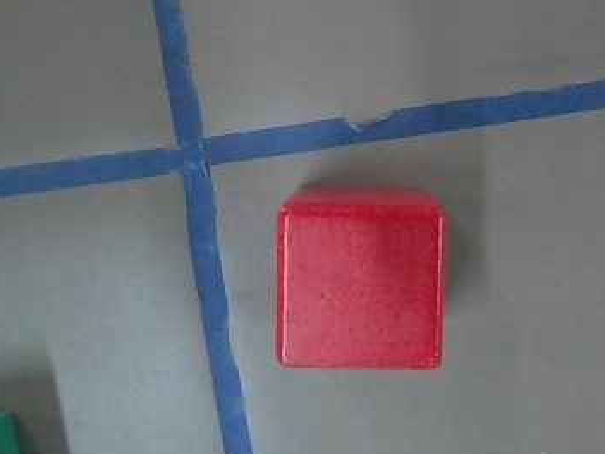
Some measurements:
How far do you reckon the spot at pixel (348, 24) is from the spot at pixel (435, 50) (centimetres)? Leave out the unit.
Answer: 3.1
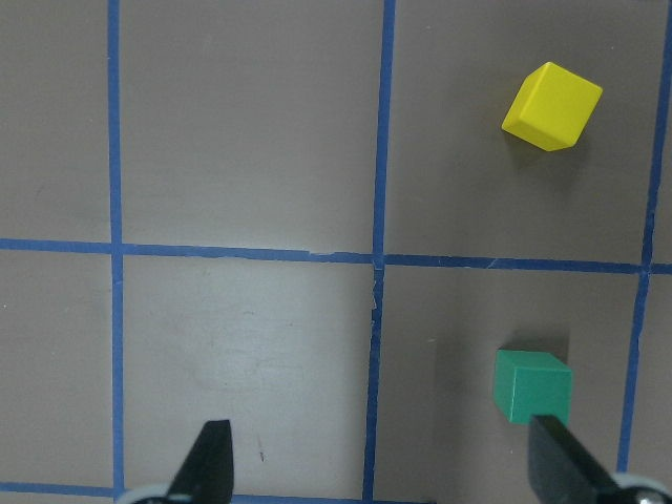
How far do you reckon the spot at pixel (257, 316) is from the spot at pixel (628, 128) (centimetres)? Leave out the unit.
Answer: 37.1
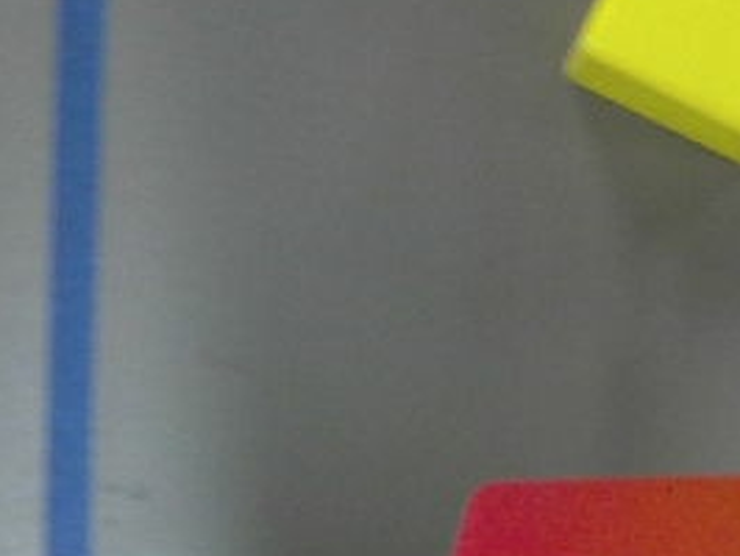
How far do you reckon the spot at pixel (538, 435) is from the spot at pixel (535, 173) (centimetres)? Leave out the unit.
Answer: 5.8
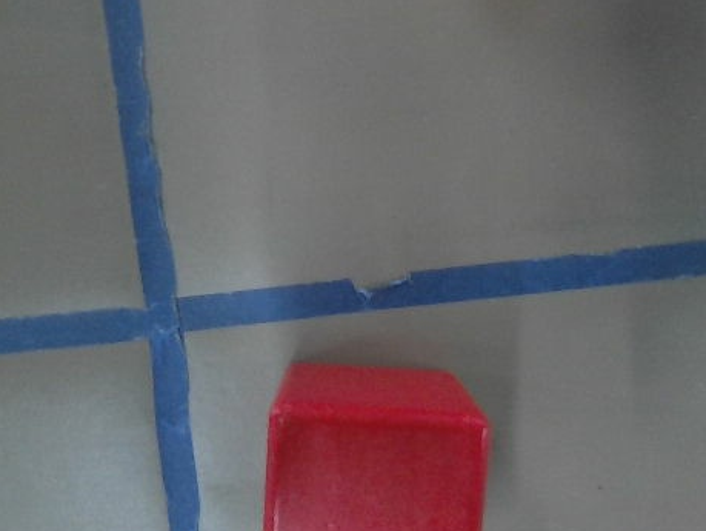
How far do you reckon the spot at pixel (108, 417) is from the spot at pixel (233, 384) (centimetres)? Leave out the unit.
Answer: 3.7
